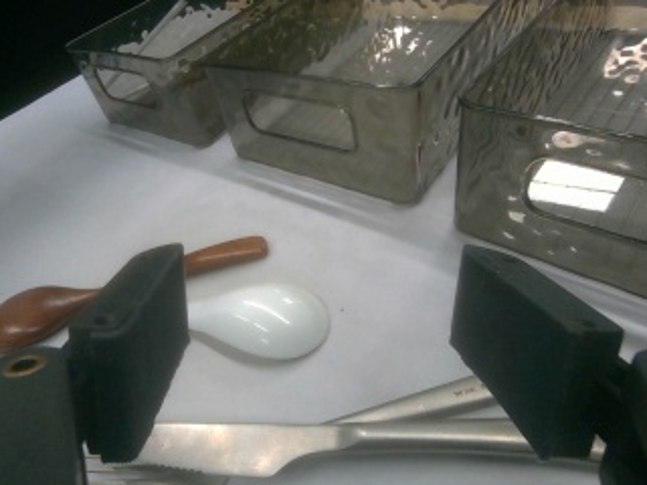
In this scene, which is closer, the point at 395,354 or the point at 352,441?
the point at 352,441

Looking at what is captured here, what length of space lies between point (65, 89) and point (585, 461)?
0.583 meters

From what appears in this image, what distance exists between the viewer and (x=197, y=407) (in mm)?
197

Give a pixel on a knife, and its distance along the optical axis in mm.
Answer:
(278, 445), 166 mm

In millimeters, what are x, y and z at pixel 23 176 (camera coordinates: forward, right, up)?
(374, -275, 60)

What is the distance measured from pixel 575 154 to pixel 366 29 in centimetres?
32.2

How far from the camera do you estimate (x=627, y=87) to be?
315mm

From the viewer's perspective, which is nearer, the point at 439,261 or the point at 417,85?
the point at 417,85

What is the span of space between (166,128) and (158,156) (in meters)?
0.026

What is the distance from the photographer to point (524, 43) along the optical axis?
228 mm

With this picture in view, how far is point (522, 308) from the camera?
0.265ft

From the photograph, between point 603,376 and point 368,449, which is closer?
point 603,376

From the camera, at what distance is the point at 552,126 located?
17.1cm

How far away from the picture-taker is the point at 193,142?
1.154ft

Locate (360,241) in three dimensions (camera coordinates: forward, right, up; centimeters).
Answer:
(25.3, 2.0, 0.1)

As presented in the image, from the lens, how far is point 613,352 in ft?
0.232

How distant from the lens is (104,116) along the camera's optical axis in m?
0.429

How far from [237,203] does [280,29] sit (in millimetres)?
158
